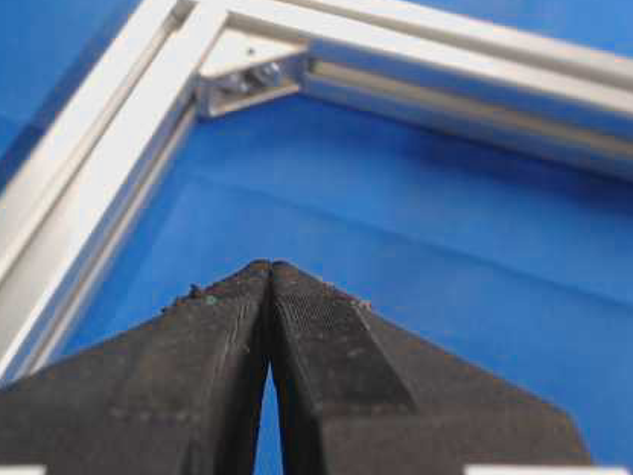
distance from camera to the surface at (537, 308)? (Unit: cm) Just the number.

29.0

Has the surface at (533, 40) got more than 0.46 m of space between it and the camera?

no

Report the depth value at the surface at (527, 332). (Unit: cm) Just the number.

28.3

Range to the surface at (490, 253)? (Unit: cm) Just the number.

30.2

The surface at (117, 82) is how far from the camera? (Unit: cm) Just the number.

29.4

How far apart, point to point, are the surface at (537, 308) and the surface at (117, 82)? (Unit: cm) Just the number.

14.3

